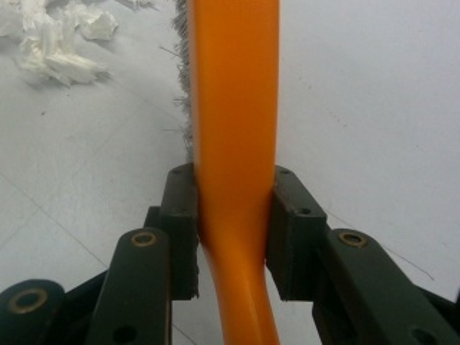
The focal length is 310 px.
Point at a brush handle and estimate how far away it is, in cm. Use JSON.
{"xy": [233, 26], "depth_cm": 7.8}
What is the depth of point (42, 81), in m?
0.218
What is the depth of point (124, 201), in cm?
17.7
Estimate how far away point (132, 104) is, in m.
0.206
